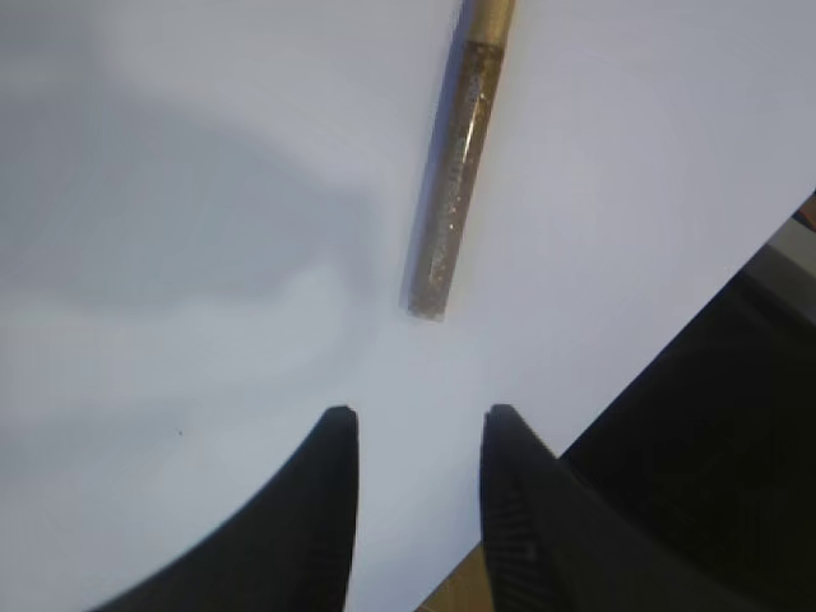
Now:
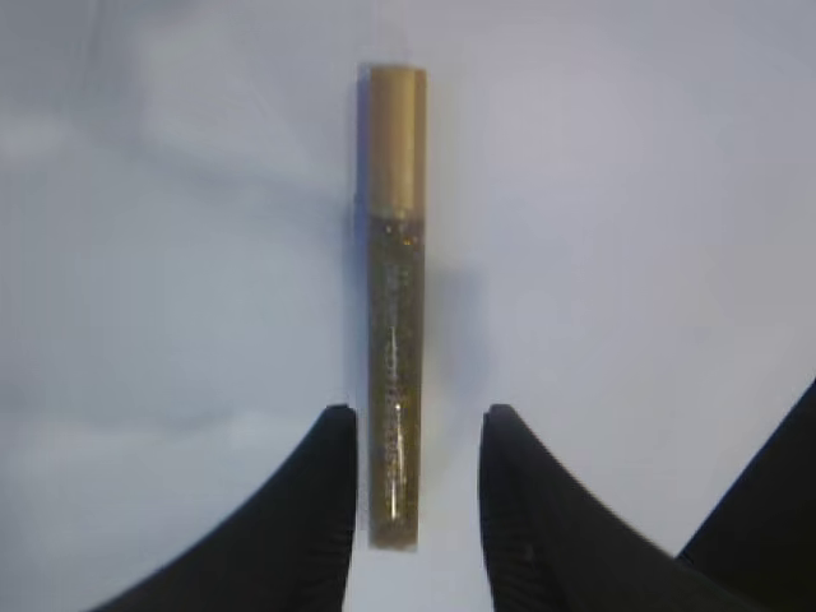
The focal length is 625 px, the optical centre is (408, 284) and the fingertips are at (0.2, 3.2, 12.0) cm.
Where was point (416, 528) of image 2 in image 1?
[445, 303]
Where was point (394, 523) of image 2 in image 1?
[431, 287]
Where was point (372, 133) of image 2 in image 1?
out of view
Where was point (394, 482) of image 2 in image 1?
[438, 257]
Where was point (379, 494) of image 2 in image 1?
[425, 264]
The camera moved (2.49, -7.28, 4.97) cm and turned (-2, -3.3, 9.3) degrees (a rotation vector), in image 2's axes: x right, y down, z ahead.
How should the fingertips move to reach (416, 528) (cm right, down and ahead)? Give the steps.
Same point in image 1: (445, 303)
Lens distortion: small
With the camera's turn undone = (445, 303) rotated by (2, 3.3, -9.3) degrees = (482, 272)
Parallax in y = 272 - 528 = -256 px
Pixels from centre = 272 - 284 = -12 px
Depth = (focal length × move down - pixels from centre × move ahead) / parallax = (625 × (-7.28) - (-12) × 4.97) / (-256) = (-4550 - (-59.64)) / (-256) = -4490.36 / (-256) = 17.5 cm
Right of the camera = (x - centre x) × depth / focal length = (416 - 408) × 17.5 / 625 = 0.2 cm
Down from the camera = (y - centre y) × depth / focal length = (528 - 284) × 17.5 / 625 = 6.8 cm
Offset = (right, down, depth) - fingertips = (0.2, 6.8, 17.5) - (0.2, 3.2, 12.0) = (0.0, 3.6, 5.5) cm
Between the fingers? no
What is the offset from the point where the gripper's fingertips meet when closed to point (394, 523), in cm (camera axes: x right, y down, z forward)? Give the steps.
Same point in image 1: (431, 287)
Lens distortion: small
With the camera's turn undone = (431, 287) rotated by (2, 3.3, -9.3) degrees = (465, 259)
Parallax in y = 259 - 523 = -264 px
Pixels from centre = 259 - 284 = -25 px
Depth = (focal length × move down - pixels from centre × move ahead) / parallax = (625 × (-7.28) - (-25) × 4.97) / (-264) = (-4550 - (-124.25)) / (-264) = -4425.75 / (-264) = 16.8 cm
Right of the camera = (x - centre x) × depth / focal length = (394 - 408) × 16.8 / 625 = -0.4 cm
Down from the camera = (y - centre y) × depth / focal length = (523 - 284) × 16.8 / 625 = 6.4 cm
Offset = (right, down, depth) - fingertips = (-0.4, 6.4, 16.8) - (0.2, 3.2, 12.0) = (-0.6, 3.2, 4.8) cm
Between the fingers? no
